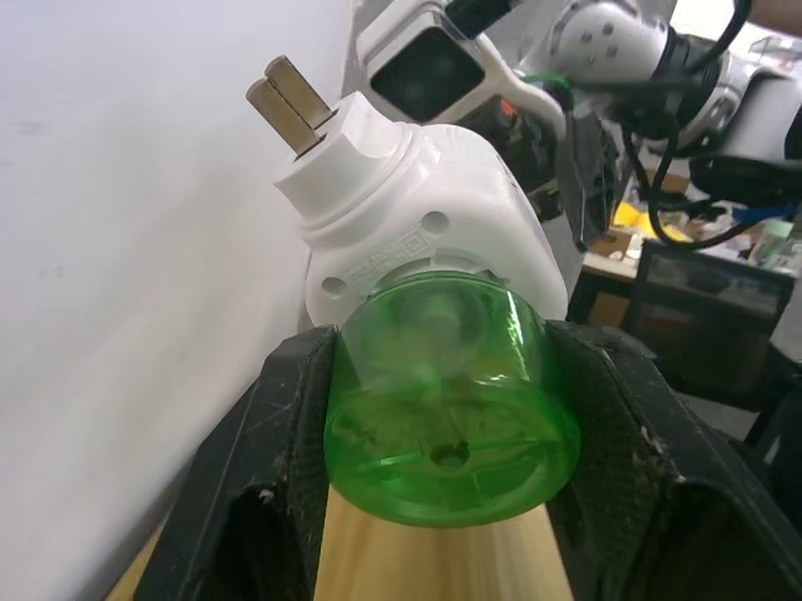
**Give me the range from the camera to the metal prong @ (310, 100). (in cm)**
11.7 centimetres

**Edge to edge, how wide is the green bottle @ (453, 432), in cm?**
3.7 centimetres

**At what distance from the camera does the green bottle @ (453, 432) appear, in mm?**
80 millimetres

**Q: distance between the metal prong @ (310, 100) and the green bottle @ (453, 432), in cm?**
8.4 centimetres

